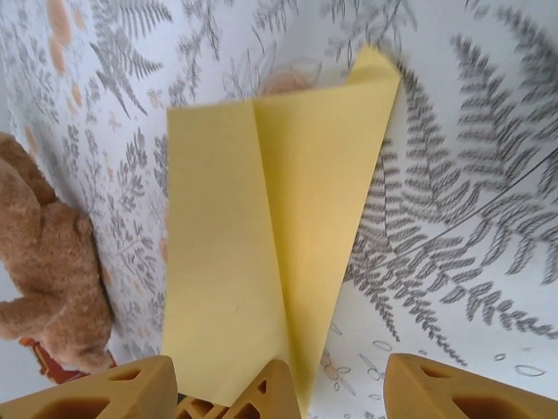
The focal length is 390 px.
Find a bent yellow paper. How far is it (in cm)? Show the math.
Position in the image: (272, 171)
Opposite edges: (198, 398), (284, 95)
Apparent span = √((284 - 198)² + (398 - 95)²) = 315 px
Real span ≈ 12.7 cm
Distance = focal length × real span / apparent span = 390 × 12.7 / 315 = 15.7 cm
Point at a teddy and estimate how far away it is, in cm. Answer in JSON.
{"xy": [41, 240], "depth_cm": 41.2}
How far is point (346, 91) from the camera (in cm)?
13.5
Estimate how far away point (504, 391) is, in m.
0.072
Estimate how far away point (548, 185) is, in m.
0.105
